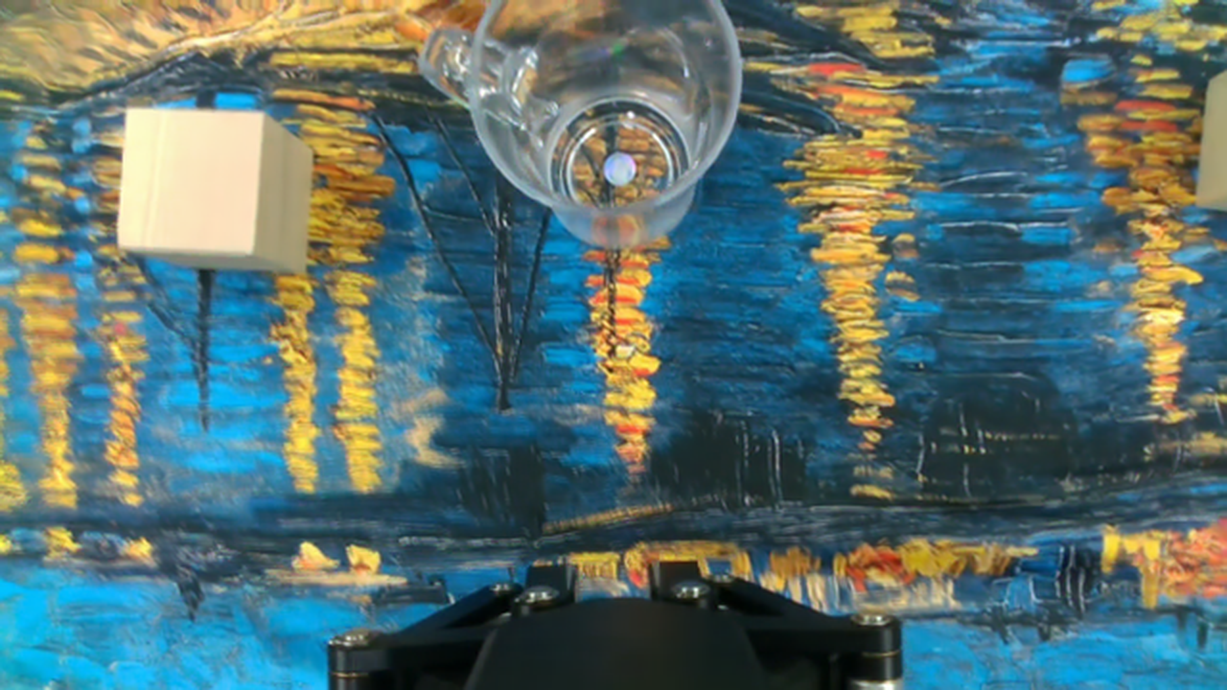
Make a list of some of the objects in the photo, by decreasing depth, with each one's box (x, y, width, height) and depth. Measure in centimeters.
1. clear glass mug: [418, 0, 324, 249], 41.4 cm
2. beige wooden cube: [117, 109, 196, 163], 36.2 cm

